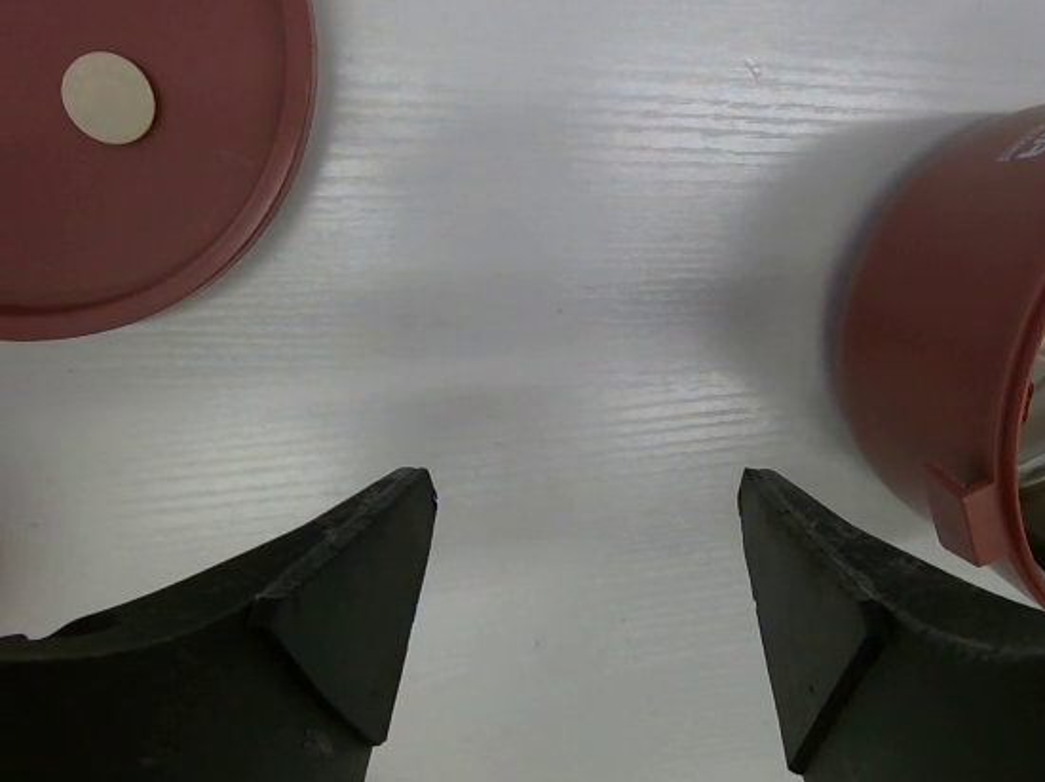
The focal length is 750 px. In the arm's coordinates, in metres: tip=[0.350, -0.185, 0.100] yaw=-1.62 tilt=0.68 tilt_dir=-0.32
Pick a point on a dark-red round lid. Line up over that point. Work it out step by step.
Dark-red round lid: pixel (116, 230)
Where the gripper would land: (533, 388)
Error right in the image ≈ -0.107 m
Error up in the image ≈ 0.050 m
Image right, in the arm's axes = (cos(yaw), sin(yaw)) = (cos(-1.62), sin(-1.62)) = (-0.049, -0.999)
Image up, in the arm's axes = (-sin(yaw), cos(yaw)) = (0.999, -0.049)
Move = error right * image right + error up * image up = -0.107 * (-0.049, -0.999) + 0.050 * (0.999, -0.049) = (0.055, 0.104) m
New position = tip + move = (0.350, -0.185) + (0.055, 0.104) = (0.405, -0.081) m
Length of the move = sqrt(0.055^2 + 0.104^2) = 0.118 m
Lined up before the move (within 0.02 m)? 0.118 >= 0.02, so no
